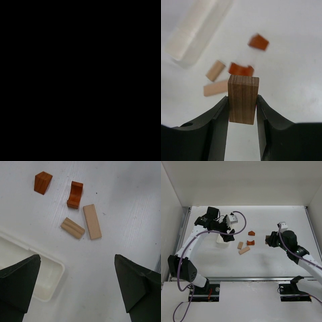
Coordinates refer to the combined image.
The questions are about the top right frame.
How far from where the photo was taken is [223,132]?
4.41 inches

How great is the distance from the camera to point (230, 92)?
137 mm

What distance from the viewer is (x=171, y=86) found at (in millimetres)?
433

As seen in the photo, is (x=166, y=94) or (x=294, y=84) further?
(x=166, y=94)

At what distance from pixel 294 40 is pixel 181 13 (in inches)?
16.28

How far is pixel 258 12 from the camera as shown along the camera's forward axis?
14.65 inches

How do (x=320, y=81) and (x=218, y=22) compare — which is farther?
(x=218, y=22)

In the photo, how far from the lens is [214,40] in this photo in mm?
409

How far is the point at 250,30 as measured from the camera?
1.214 ft

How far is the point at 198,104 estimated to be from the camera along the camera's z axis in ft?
1.250

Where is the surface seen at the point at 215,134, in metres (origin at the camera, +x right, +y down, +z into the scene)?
(-0.016, 0.034, 0.083)

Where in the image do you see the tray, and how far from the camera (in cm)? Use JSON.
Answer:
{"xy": [197, 30], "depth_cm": 39.5}

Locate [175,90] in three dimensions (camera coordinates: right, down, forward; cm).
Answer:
(-20.5, 3.0, 42.3)

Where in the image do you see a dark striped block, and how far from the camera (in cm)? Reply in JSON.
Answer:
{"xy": [243, 99], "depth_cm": 14.1}

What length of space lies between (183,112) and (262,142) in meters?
0.354

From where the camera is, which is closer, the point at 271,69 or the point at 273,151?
the point at 273,151

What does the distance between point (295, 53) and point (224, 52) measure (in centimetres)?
19.4

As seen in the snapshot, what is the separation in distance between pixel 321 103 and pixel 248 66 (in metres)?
0.187

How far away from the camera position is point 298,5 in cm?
33.3
